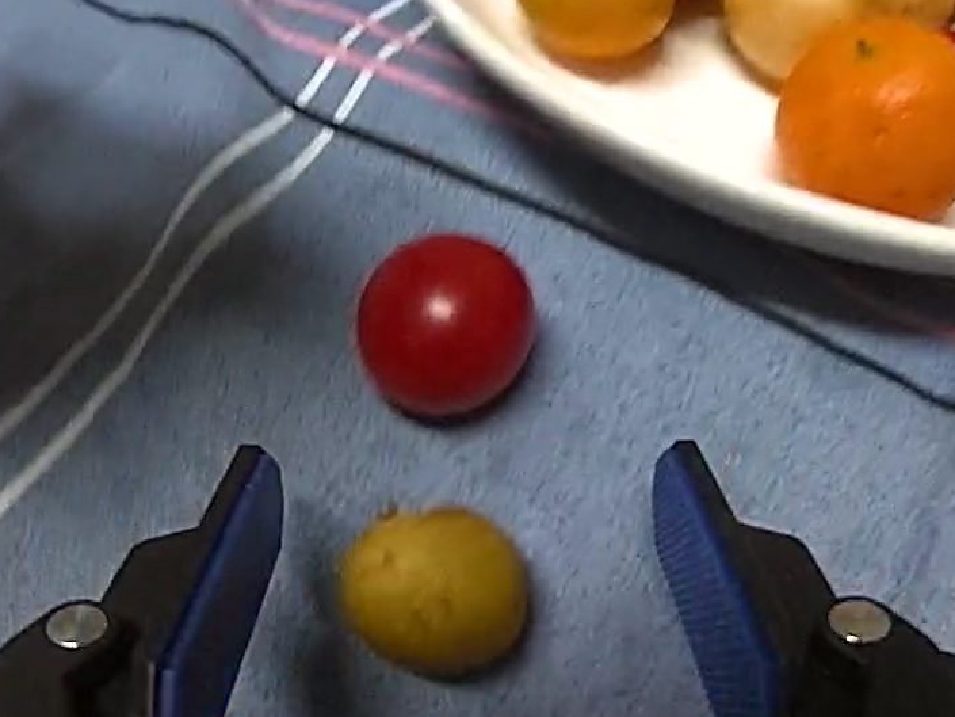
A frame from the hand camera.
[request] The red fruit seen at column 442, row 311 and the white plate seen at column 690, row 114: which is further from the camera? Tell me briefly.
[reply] The white plate.
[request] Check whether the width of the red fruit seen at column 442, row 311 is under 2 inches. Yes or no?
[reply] Yes
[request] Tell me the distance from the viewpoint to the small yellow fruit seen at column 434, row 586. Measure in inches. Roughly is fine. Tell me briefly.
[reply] 4 inches, roughly.
